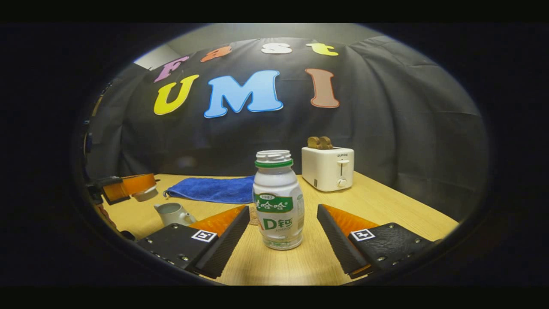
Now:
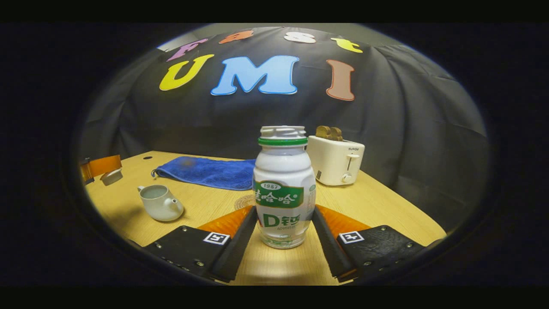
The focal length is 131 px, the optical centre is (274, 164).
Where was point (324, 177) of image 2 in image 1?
[320, 184]
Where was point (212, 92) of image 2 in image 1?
[206, 114]
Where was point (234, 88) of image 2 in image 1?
[225, 109]
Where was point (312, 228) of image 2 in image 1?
[309, 229]
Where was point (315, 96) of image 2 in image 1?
[301, 108]
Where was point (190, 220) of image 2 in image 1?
hidden
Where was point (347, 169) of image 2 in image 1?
[341, 175]
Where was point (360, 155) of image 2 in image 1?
[351, 159]
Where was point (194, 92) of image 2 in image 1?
[189, 115]
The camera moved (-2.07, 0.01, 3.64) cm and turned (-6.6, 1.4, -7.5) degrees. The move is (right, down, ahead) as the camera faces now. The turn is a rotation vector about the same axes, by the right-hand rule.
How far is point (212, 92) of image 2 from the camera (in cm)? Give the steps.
In image 1: (206, 114)
Lens distortion: too large to triangulate
Estimated depth ≈ 43.3 cm
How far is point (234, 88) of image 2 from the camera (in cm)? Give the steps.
In image 1: (225, 109)
Lens distortion: too large to triangulate
Estimated depth ≈ 43.1 cm
